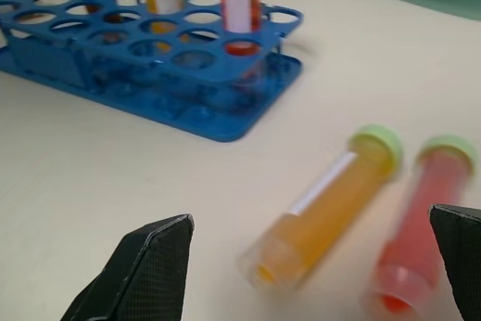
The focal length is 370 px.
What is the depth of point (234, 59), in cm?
24.5
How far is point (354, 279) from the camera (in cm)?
18.8
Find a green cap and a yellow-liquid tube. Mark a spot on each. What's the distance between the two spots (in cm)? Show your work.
Green cap: at (454, 143), depth ≈ 22.1 cm
Yellow-liquid tube: at (282, 258), depth ≈ 17.2 cm
Offset in the image plane ≈ 12.3 cm
Depth offset = 22.1 - 17.2 = 4.9 cm
Distance = sqrt(offset in the image plane^2 + depth offset^2) = sqrt(12.3^2 + 4.9^2) = 13.2 cm
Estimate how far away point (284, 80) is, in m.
0.30
